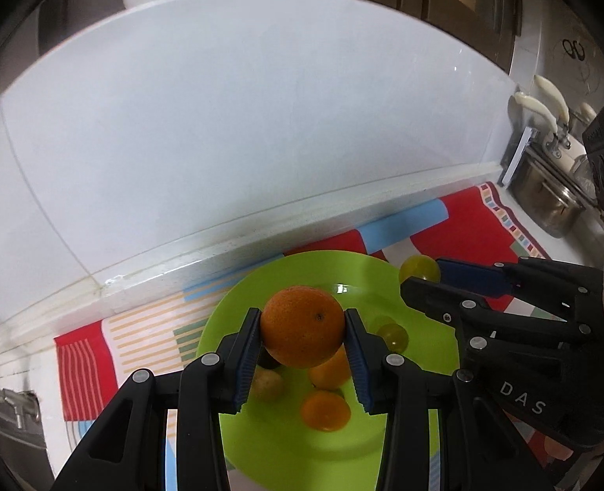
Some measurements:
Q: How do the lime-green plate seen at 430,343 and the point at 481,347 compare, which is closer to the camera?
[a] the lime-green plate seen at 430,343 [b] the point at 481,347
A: b
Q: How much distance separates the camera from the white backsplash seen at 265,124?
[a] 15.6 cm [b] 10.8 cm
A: a
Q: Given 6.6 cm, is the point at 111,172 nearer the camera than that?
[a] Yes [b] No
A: b
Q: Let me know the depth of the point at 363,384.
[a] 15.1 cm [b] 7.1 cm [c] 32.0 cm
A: b
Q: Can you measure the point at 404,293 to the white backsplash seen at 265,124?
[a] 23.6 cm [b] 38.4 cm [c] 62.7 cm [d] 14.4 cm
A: d
